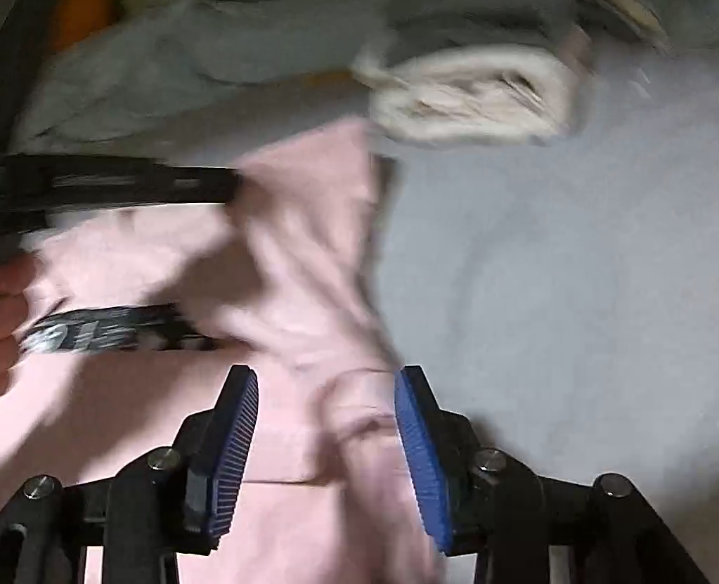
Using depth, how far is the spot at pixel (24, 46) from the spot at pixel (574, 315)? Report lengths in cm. 24.0 centimeters
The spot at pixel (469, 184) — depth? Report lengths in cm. The depth is 24.1 centimeters.
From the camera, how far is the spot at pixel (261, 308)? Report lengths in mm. 211 millimeters from the camera.
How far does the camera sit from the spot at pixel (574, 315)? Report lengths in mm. 158 millimeters.
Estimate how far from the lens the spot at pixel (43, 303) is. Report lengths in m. 0.315 meters or so.
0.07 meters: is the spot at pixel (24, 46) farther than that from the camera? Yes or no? yes
